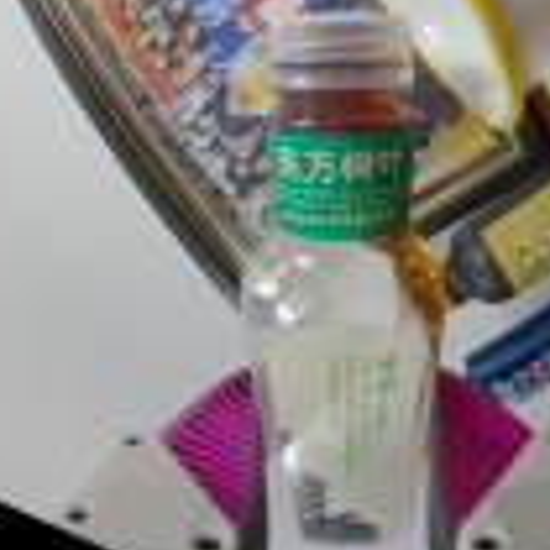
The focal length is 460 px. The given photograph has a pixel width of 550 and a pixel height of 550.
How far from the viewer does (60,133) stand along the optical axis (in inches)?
19.57

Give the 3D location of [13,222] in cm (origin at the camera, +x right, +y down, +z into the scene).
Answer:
(-37.2, -5.4, 56.3)

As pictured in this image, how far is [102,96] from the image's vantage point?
1.332 ft

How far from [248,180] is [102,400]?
45.4 cm

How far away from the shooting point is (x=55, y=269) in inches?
22.83

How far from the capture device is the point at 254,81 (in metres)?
0.368

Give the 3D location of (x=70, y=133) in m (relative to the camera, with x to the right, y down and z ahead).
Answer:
(-0.252, -0.156, 0.494)

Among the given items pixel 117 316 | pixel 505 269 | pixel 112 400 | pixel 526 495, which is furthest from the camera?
pixel 112 400

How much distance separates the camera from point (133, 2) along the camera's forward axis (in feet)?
1.192

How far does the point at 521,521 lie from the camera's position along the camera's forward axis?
0.220ft

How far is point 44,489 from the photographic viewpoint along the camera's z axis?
2.797ft

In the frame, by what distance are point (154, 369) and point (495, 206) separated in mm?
487

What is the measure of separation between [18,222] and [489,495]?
0.636m

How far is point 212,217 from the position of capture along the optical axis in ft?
1.480

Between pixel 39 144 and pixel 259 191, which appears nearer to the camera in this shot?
pixel 259 191

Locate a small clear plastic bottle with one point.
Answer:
[327, 290]

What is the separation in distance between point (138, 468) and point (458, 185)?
0.342 metres

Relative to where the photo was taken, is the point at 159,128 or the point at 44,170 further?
the point at 44,170
